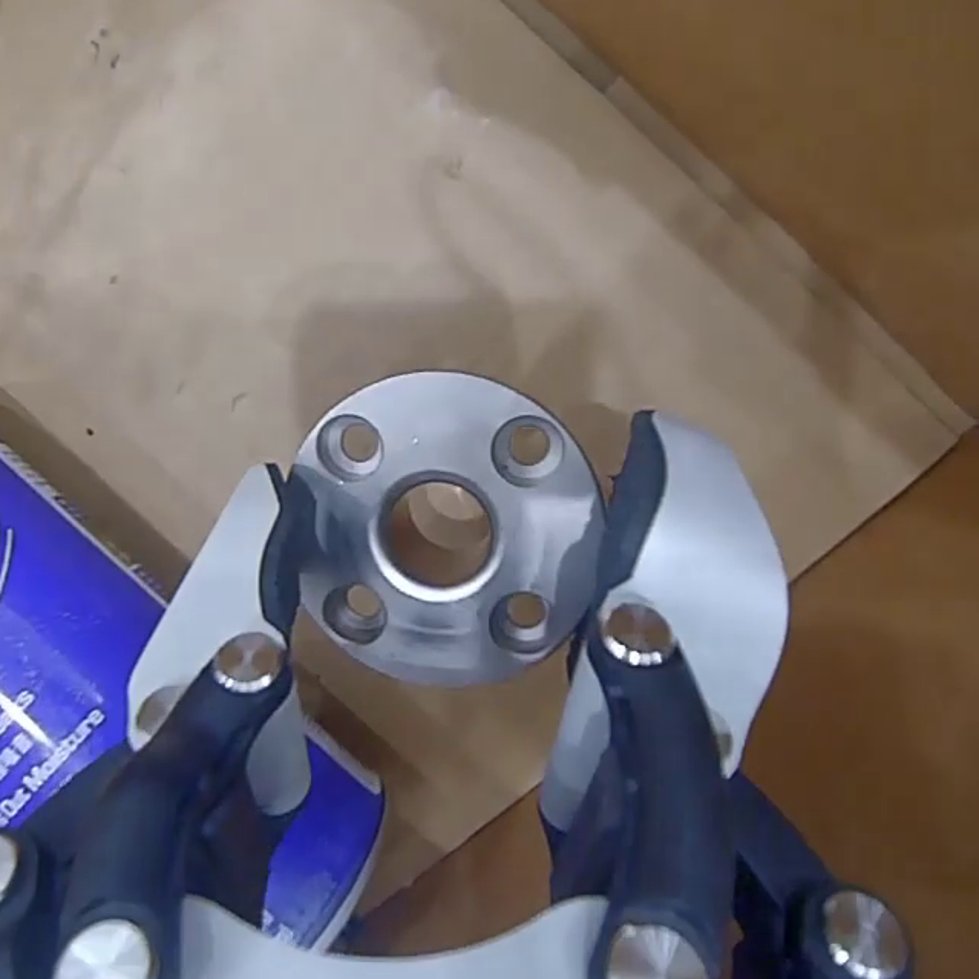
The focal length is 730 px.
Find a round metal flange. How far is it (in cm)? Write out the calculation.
Pixel: (449, 567)
Endpoints: (442, 370), (459, 686)
Apparent span = sqrt((459 - 442)^2 + (686 - 370)^2) = 316 px
Physical span: about 5.2 cm
Distance = focal length * physical span / apparent span = 730 * 5.2 / 316 = 12.0 cm
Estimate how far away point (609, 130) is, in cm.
15.4
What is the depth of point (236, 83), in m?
0.16
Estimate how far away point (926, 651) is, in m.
0.13
